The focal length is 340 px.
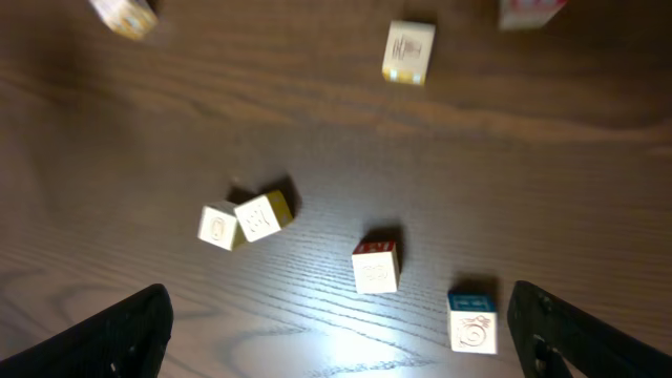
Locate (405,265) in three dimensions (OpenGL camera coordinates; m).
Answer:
(0.058, -0.062, -0.273)

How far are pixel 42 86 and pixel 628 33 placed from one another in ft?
1.660

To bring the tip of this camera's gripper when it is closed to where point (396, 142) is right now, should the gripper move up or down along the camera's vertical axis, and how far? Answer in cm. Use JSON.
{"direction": "up", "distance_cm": 7.0}

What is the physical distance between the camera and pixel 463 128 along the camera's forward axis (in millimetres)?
251

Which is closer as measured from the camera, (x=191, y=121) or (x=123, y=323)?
(x=123, y=323)

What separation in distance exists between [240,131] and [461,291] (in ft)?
0.735

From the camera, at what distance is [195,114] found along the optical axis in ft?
1.002

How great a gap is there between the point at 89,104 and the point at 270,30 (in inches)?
7.95

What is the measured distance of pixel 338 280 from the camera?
28.8 centimetres

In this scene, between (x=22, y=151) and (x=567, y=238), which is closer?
(x=567, y=238)

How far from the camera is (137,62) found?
1.034ft

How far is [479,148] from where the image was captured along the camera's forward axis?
0.250 m

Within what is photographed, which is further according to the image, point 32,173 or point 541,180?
point 32,173

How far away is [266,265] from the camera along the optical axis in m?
0.304

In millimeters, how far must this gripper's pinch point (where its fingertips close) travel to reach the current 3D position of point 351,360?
230

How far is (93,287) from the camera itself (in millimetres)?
357

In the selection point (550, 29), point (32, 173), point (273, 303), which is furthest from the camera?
point (32, 173)

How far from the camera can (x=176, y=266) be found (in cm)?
32.8

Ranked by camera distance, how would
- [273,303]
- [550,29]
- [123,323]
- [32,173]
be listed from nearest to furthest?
1. [123,323]
2. [550,29]
3. [273,303]
4. [32,173]

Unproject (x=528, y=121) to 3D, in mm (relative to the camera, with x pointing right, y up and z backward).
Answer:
(139, 47, -240)

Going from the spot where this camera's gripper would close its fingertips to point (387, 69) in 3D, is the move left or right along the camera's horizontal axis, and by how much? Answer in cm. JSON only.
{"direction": "right", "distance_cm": 3.8}

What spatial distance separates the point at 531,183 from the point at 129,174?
352mm

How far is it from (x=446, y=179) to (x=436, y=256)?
0.201 feet

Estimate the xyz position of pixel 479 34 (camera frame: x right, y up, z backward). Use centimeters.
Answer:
(10.5, 11.0, -24.2)

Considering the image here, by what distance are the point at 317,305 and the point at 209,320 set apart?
0.112 m

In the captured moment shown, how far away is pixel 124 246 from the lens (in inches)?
13.44

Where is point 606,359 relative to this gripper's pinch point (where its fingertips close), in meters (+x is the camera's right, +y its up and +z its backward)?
(0.051, 0.003, 0.033)
